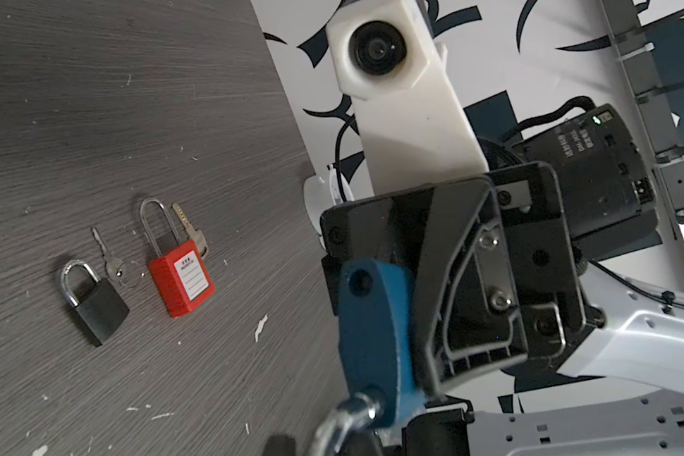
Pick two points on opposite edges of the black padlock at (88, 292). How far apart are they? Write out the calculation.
Real size: about 5.2 cm
Edges: (68, 261), (114, 331)
Apparent size = sqrt((114 - 68)^2 + (331 - 261)^2) = 84 px
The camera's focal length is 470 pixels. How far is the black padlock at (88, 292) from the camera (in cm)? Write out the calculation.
Depth = focal length * real size / apparent size = 470 * 5.2 / 84 = 29.1 cm
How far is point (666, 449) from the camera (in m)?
0.368
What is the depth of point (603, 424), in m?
0.401
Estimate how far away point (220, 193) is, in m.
0.479
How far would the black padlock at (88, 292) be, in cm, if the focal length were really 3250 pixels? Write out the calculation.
Depth = focal length * real size / apparent size = 3250 * 5.2 / 84 = 201.2 cm
